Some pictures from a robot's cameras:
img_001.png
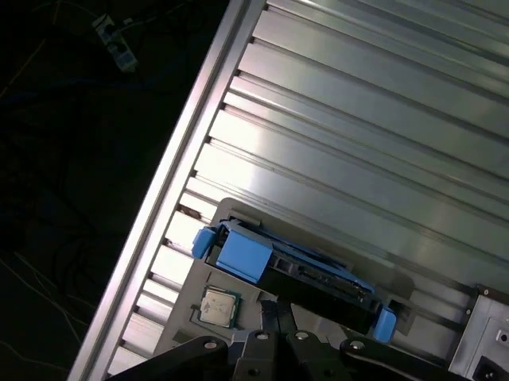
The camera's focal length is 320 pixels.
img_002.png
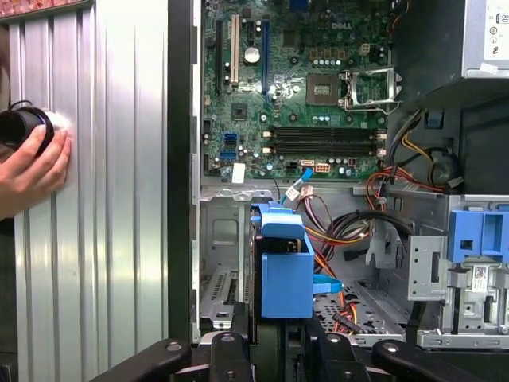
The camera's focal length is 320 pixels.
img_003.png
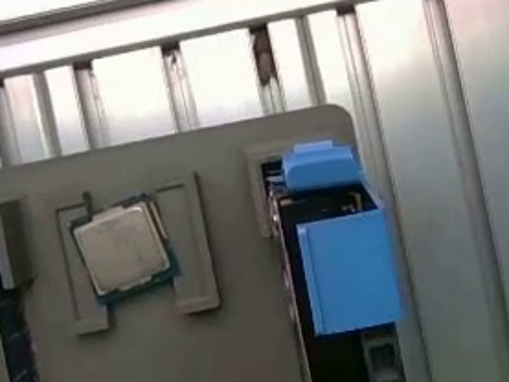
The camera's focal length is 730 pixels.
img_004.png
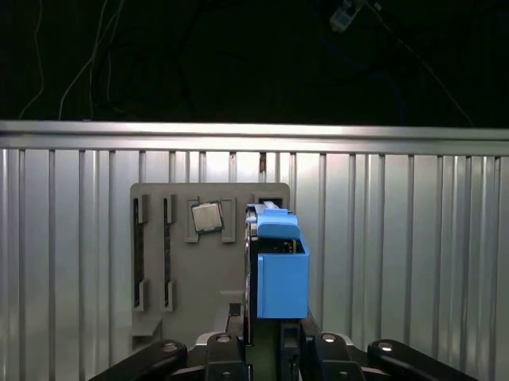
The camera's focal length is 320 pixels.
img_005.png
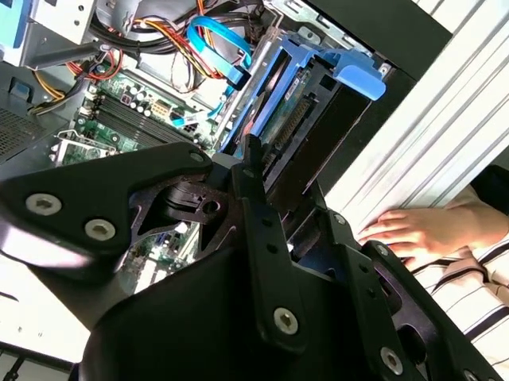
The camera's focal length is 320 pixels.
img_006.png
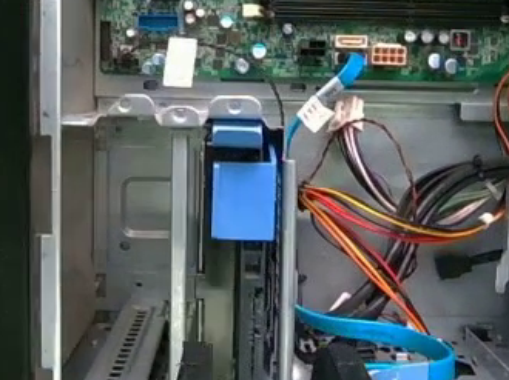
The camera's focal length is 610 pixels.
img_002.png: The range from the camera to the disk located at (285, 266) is 11.6 centimetres.
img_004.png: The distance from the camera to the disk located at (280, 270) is 11.8 centimetres.
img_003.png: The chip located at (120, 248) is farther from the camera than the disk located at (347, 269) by 14.2 centimetres.
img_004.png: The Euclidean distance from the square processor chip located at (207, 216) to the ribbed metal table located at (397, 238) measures 25.5 centimetres.
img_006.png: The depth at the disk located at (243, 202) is 20.3 centimetres.
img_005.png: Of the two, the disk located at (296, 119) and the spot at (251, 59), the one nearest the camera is the disk located at (296, 119).
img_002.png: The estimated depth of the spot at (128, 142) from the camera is 43.7 centimetres.
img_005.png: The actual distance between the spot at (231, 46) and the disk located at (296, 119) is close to 25.3 centimetres.
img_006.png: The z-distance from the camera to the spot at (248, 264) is 21.3 centimetres.
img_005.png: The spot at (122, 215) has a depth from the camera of 7.3 centimetres.
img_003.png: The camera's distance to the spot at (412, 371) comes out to 32.7 centimetres.
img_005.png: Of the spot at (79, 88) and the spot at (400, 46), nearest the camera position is the spot at (400, 46).
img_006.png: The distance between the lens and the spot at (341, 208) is 29.3 centimetres.
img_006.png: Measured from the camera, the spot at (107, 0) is 32.2 centimetres away.
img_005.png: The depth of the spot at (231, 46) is 35.0 centimetres.
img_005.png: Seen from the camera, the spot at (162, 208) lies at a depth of 10.6 centimetres.
